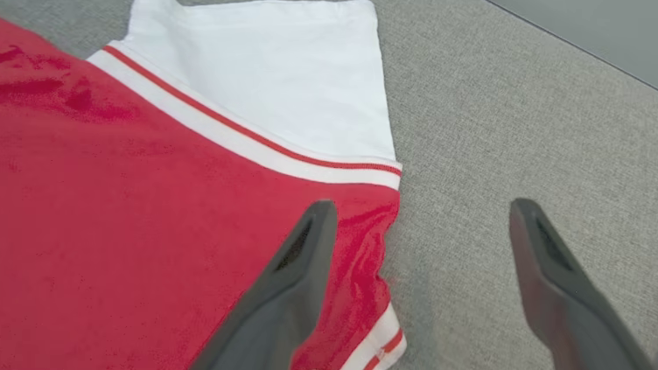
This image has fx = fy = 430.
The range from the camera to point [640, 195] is 221 mm.
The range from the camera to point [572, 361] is 67 mm.
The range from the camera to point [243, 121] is 235 mm.
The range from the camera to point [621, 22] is 512 mm.
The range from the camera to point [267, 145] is 230 mm.
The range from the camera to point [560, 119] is 242 mm.
